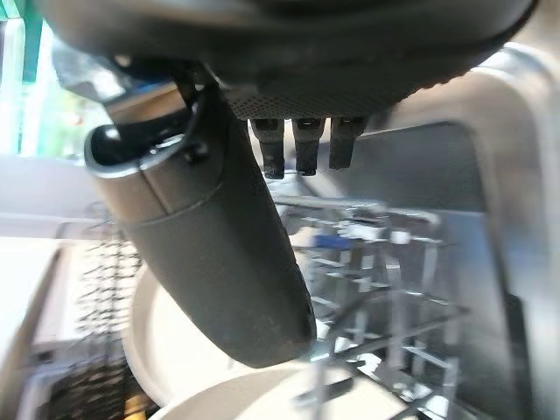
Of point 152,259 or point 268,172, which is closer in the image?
point 152,259

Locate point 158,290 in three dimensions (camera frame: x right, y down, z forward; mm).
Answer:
(-136, 81, 296)

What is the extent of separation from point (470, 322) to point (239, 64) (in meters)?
0.300

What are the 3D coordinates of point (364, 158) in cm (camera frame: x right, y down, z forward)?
(7.5, -5.3, 23.4)

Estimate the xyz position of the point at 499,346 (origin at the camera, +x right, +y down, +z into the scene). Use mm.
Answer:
(203, 119, 243)

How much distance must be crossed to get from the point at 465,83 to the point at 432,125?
3.1 centimetres

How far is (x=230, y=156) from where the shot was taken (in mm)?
58

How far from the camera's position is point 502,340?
239 millimetres

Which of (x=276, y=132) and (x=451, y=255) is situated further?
(x=451, y=255)

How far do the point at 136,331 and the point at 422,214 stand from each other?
309mm

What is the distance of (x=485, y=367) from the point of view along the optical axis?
0.258 metres

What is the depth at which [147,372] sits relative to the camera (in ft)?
0.920

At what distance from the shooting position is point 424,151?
20.3cm

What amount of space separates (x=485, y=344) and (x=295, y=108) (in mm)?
301

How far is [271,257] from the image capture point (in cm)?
7.5

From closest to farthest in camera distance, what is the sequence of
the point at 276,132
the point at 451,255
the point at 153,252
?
1. the point at 153,252
2. the point at 276,132
3. the point at 451,255

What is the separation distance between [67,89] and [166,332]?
0.308m

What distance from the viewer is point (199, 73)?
5.1 cm

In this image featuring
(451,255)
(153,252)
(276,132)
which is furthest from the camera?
(451,255)

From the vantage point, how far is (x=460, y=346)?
0.260 m

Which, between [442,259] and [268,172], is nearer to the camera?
[268,172]

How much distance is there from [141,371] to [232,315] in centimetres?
27.1

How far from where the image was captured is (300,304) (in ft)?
0.309
